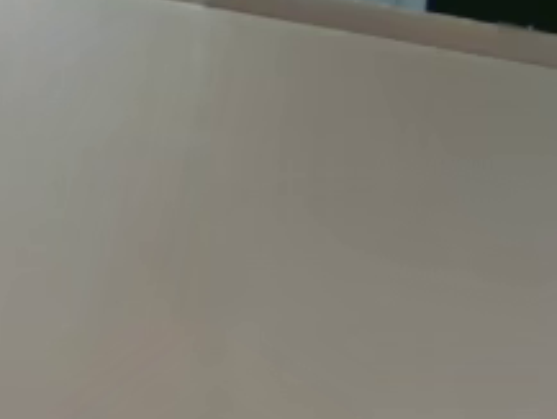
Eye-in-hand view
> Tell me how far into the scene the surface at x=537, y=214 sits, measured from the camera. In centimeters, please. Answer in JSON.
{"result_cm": 82.2}
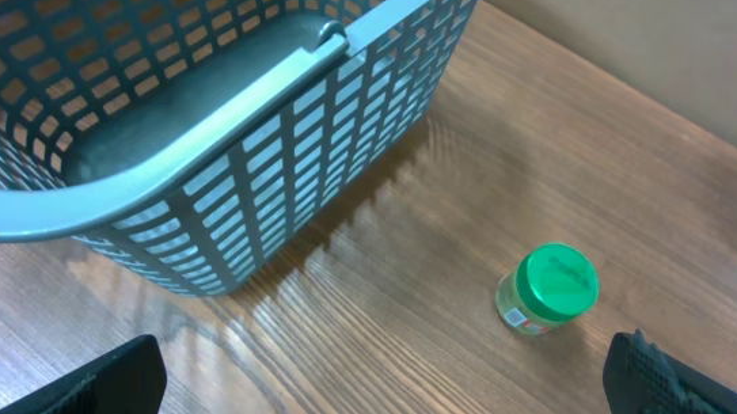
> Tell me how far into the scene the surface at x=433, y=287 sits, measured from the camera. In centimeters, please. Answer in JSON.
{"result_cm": 44.9}
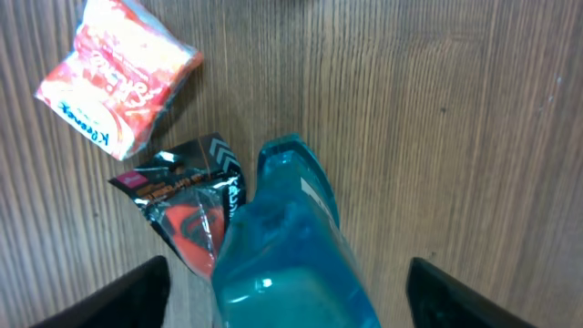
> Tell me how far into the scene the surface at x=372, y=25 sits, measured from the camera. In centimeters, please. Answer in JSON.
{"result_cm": 16.6}
